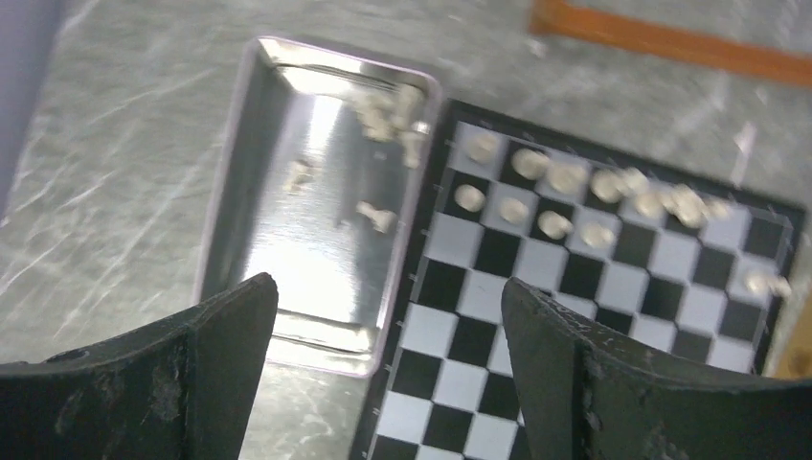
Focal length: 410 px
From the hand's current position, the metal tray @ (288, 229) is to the left.
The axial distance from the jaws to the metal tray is 10.5 centimeters.
